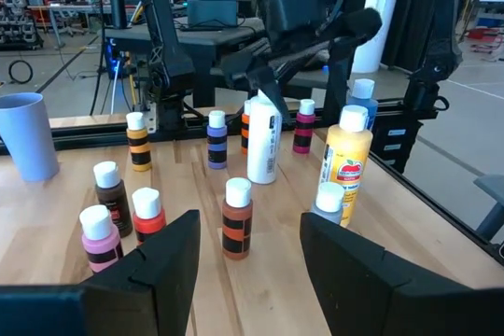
Looking at the image, the pale purple bottle at x=216, y=129 is positioned relative to the red-labelled bottle at x=149, y=220 in this vertical direction: up.
the pale purple bottle at x=216, y=129 is the destination; in depth from the camera, the pink-labelled bottle at x=102, y=242 goes farther
For the pale purple bottle at x=216, y=129 versus the pink-labelled bottle at x=102, y=242 in the camera frame, the vertical direction is up.
The pink-labelled bottle at x=102, y=242 lies, in relation to the pale purple bottle at x=216, y=129, on the left side of it in the image.
Best lateral move for the gripper to line up with the red-labelled bottle at x=149, y=220: left.
the depth move for the pale purple bottle at x=216, y=129 to reach the red-labelled bottle at x=149, y=220, relative to the camera, is closer
